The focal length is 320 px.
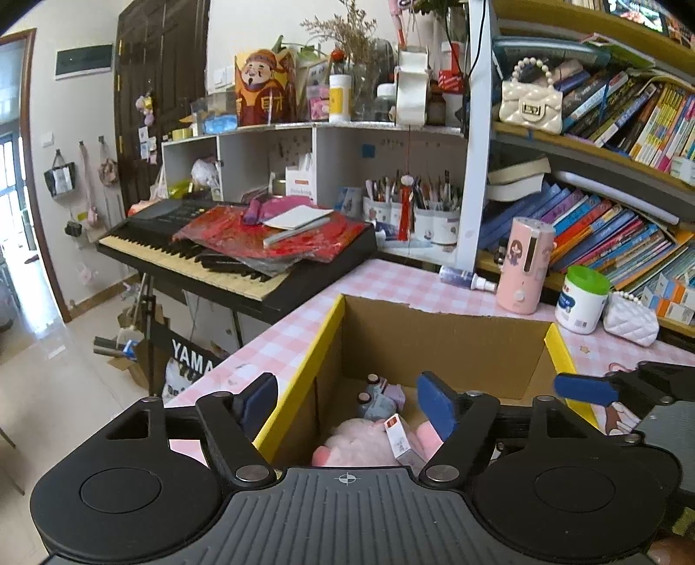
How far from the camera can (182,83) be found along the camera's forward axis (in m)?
1.231

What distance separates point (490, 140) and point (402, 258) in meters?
0.354

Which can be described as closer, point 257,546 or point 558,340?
point 257,546

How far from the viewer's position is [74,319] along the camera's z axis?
70.60 inches

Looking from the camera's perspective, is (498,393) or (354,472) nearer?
(354,472)

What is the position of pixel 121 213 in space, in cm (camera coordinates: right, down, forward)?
(-176.7, -67.2, 200.1)

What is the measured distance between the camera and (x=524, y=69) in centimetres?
44.2

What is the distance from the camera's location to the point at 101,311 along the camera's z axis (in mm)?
1896

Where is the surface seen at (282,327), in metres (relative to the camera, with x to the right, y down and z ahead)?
(-0.105, 0.045, 0.506)

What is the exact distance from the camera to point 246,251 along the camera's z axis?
627 mm

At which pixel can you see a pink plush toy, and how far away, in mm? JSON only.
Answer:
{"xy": [356, 448], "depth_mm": 240}

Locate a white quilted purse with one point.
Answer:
(630, 322)

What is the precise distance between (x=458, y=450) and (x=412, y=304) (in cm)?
52.1

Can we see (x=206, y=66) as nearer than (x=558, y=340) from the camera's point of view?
No

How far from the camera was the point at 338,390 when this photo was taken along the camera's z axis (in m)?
0.374

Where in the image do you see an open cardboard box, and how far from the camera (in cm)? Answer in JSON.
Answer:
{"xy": [435, 339], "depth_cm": 35.1}

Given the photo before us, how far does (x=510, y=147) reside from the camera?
0.628 meters

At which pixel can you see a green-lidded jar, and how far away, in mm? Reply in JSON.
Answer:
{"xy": [582, 300], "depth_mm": 465}

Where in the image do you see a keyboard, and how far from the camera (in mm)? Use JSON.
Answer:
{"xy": [168, 250], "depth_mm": 769}

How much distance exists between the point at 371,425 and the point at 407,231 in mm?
506

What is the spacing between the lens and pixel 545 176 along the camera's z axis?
589mm

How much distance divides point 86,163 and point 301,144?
6.055 feet

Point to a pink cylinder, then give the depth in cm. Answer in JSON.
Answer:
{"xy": [524, 265], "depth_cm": 51.0}
